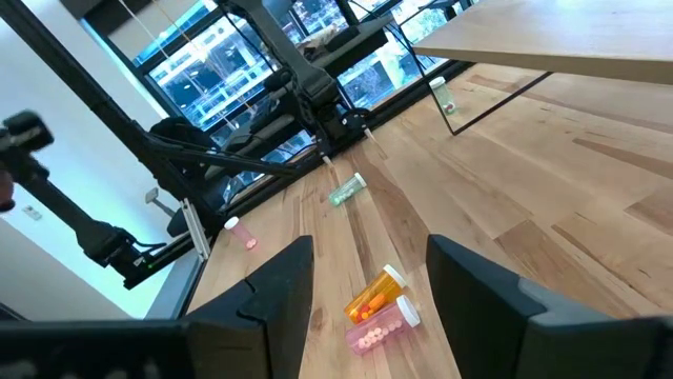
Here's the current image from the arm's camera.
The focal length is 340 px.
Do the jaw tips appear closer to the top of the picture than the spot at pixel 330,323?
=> yes
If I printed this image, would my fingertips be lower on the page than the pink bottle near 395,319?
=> no
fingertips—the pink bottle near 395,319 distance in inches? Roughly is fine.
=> 9 inches
